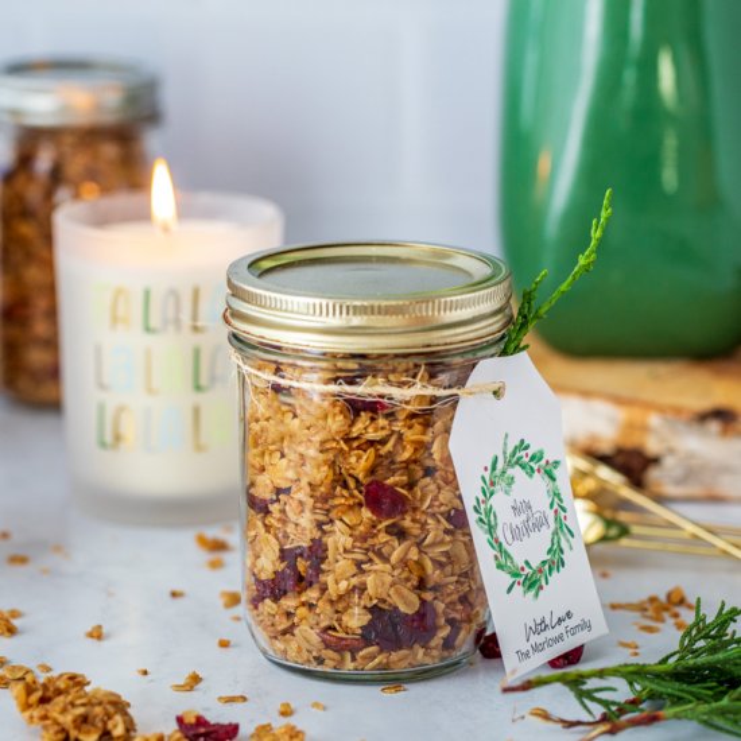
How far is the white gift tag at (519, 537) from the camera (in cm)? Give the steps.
Edges: (487, 358), (560, 654)
Actual size ≈ 9.0 cm
Size in pixels = √((560 − 487)² + (654 − 358)²) = 305 px
Focal length ≈ 2630 px
Distance from the camera = focal length × actual size ÷ size in pixels = 2630 × 9.0 ÷ 305 = 77.6 cm
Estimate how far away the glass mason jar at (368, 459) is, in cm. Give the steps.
Edges: (368, 241), (368, 679)
Actual size ≈ 12.7 cm
Size in pixels = 679 − 241 = 438 px
Distance from the camera = focal length × actual size ÷ size in pixels = 2630 × 12.7 ÷ 438 = 76.3 cm
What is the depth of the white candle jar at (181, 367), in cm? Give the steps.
Edges: (161, 162), (99, 515)
Actual size ≈ 12.3 cm
Size in pixels = √((161 − 99)² + (515 − 162)²) = 358 px
Distance from the camera = focal length × actual size ÷ size in pixels = 2630 × 12.3 ÷ 358 = 90.4 cm
